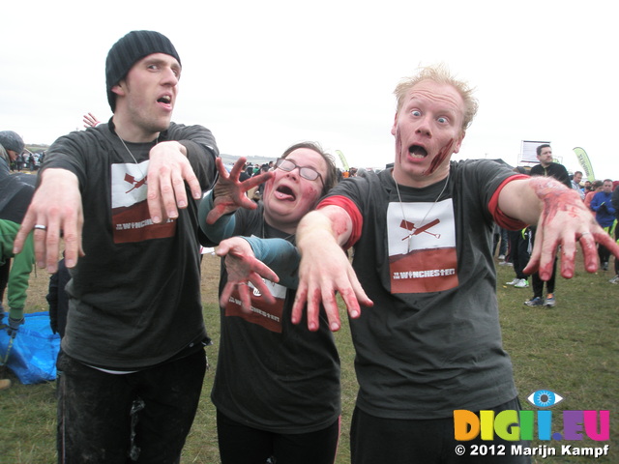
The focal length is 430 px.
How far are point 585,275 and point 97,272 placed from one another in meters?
11.3

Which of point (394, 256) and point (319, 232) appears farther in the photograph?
point (394, 256)

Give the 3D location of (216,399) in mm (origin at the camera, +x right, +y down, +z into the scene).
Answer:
(-458, 824, 2129)

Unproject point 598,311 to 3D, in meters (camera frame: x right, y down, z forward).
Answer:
(4.83, 1.34, 7.26)

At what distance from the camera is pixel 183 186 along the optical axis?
1518 mm

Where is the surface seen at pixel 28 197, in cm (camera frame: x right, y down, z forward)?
(-286, -35, 441)

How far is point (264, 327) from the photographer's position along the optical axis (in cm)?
204

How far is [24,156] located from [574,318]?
42.4 meters

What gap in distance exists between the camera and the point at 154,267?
6.90 ft

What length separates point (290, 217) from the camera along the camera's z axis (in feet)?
7.34

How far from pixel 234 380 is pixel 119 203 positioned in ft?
3.29

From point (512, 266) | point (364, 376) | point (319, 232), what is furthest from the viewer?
point (512, 266)

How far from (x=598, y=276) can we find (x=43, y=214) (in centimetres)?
1156

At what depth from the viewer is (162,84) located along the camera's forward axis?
219 centimetres

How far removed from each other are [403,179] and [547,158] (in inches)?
244

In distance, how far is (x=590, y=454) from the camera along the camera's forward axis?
3291 mm

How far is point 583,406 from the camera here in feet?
13.2

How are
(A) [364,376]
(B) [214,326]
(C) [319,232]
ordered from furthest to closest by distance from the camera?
(B) [214,326], (A) [364,376], (C) [319,232]

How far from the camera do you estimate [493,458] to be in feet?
5.65

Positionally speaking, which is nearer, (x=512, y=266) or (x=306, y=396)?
(x=306, y=396)

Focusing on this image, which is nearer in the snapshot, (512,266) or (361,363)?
(361,363)

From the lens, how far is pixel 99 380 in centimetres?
208

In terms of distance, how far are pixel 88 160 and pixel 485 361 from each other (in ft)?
6.48
